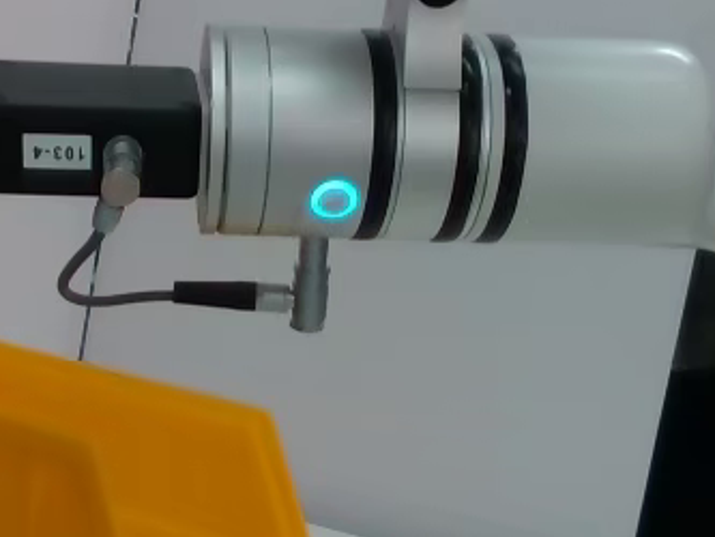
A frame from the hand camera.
> Between the spot at pixel (239, 533) and the spot at pixel (398, 437), what's the distance? In cm, please. A rough figure will do.
34 cm
> Please tell me whether the spot at pixel (239, 533) or the spot at pixel (18, 44) is farther from the camera.
the spot at pixel (18, 44)
> Please tell me the depth of the spot at pixel (275, 486) as seen from the camera. In cm, please. A rough figure will do.
56 cm
> What depth would a depth sensor at the camera report for the spot at pixel (398, 437)? In cm, please. A rough figure will do.
89 cm
